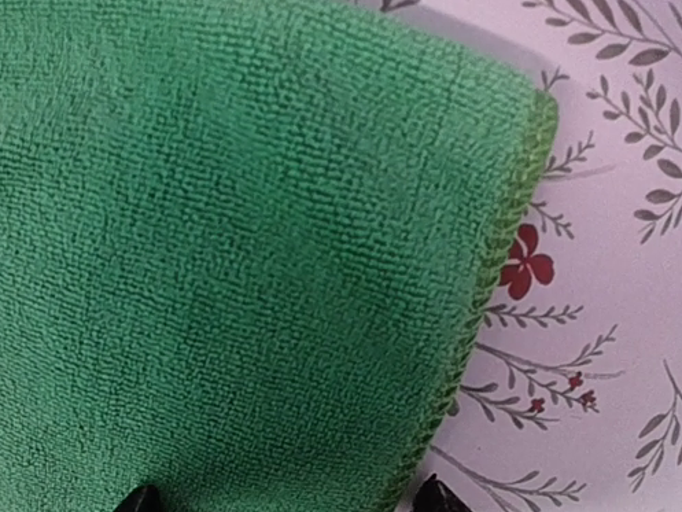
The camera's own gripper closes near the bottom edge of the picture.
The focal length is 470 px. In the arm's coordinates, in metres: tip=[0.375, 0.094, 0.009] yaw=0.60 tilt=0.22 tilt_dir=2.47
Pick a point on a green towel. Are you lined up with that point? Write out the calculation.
Green towel: pixel (177, 220)
Where the gripper would land: (288, 508)
Error right in the picture ≈ -0.018 m
Error up in the picture ≈ 0.063 m
Picture right, in the arm's axes = (cos(yaw), sin(yaw)) = (cos(0.60), sin(0.60)) = (0.825, 0.565)
Picture up, in the arm's axes = (-sin(yaw), cos(yaw)) = (-0.565, 0.825)
Move = error right · picture right + error up · picture up = -0.018 · (0.825, 0.565) + 0.063 · (-0.565, 0.825) = (-0.050, 0.042) m
Target = tip + move = (0.375, 0.094) + (-0.050, 0.042) = (0.325, 0.136) m
Length of the move = √((-0.050)² + 0.042²) = 0.065 m
Lined up (within 0.02 m)? 0.065 ≥ 0.02, so no
